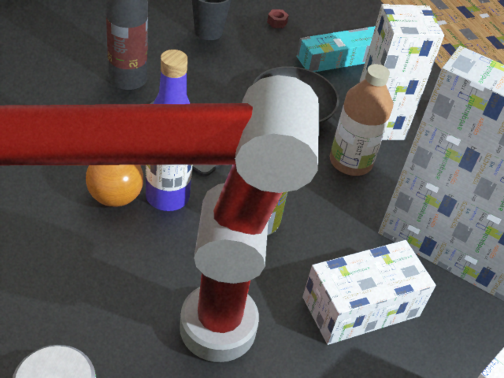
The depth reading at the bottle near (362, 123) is 98.0 cm.
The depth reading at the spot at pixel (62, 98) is 109.2 cm.
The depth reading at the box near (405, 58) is 99.9 cm.
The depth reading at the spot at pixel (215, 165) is 102.3 cm.
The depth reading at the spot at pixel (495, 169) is 81.7 cm.
